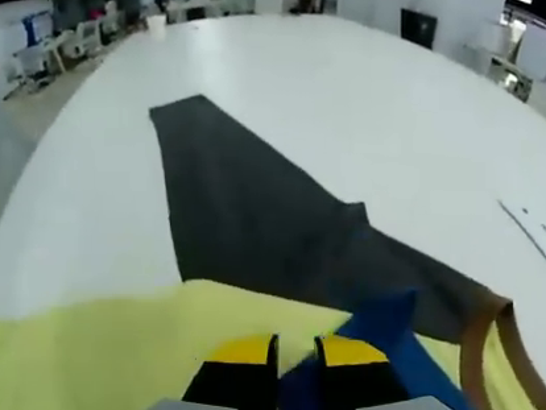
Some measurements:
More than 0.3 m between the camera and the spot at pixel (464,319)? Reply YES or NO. NO.
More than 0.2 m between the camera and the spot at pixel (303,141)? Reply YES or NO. YES.
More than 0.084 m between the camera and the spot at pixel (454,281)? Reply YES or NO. YES.
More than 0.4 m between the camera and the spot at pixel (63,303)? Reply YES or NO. NO.
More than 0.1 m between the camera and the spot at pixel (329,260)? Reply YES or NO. YES.
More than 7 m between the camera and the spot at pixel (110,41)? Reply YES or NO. NO.
